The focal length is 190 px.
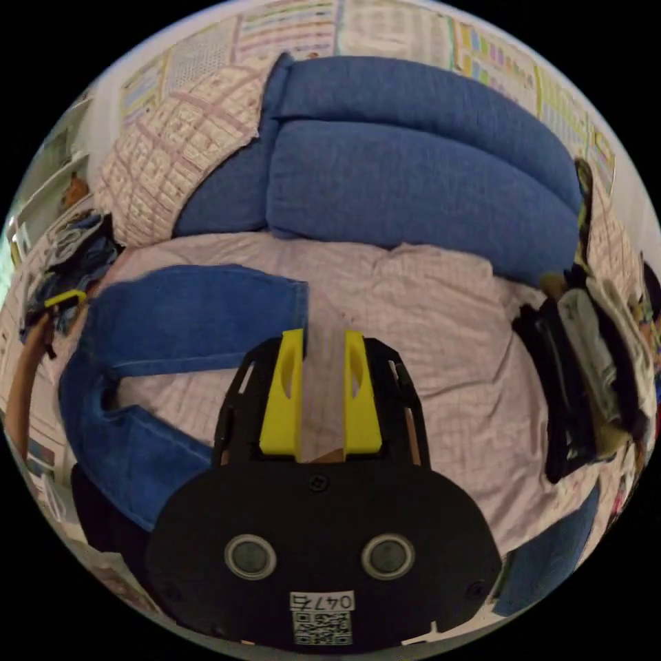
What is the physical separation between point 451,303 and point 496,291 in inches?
6.87

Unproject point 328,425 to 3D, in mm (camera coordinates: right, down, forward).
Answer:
(-8, 142, 293)

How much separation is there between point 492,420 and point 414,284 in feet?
1.271

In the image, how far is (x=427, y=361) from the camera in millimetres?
369

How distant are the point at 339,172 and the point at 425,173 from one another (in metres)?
0.239

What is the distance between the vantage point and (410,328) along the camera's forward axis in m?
0.414

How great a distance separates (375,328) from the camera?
0.411 metres

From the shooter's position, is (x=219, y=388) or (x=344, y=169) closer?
(x=219, y=388)

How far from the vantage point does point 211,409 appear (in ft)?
0.954

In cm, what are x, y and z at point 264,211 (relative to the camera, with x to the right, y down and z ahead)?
(-24.9, -44.8, 58.5)

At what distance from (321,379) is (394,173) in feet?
1.816

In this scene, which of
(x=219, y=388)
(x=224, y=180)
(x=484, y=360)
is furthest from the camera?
(x=224, y=180)

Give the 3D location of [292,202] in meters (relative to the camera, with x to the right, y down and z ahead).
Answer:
(-0.121, -0.400, 0.487)

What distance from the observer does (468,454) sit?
0.261 m

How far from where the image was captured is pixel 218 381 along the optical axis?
0.322 m

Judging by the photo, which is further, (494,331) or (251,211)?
(251,211)

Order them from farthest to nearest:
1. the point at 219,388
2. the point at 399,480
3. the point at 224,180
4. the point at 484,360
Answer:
1. the point at 224,180
2. the point at 484,360
3. the point at 219,388
4. the point at 399,480

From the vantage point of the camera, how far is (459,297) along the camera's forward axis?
1.569 ft

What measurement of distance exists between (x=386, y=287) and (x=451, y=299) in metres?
0.190

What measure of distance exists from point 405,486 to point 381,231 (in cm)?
59.5

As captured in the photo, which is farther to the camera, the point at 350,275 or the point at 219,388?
the point at 350,275

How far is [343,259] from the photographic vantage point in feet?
1.794

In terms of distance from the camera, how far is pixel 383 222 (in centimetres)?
48.7
